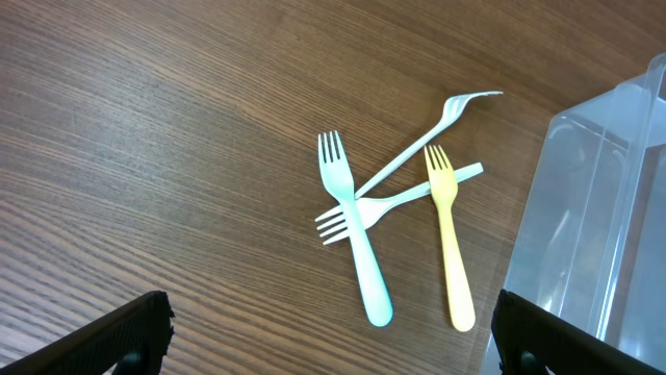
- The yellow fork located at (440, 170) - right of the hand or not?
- Yes.
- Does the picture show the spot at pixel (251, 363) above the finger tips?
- No.
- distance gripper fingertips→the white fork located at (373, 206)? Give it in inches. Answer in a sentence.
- The distance separating the white fork located at (373, 206) from the fingertips is 7.2 inches.
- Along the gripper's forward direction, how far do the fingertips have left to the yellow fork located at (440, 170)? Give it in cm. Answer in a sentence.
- To be level with the yellow fork located at (440, 170), the gripper must still advance 19.7 centimeters.
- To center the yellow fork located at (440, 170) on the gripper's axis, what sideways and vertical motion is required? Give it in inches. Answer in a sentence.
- In the tool frame, pointing the fingers straight at the yellow fork located at (440, 170) calls for a shift of 3.6 inches right and 1.6 inches down.
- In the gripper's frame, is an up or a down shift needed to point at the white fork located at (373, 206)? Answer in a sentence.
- To aim directly at the white fork located at (373, 206), the end effector must shift, in its own frame, down.
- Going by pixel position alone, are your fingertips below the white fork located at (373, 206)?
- Yes.
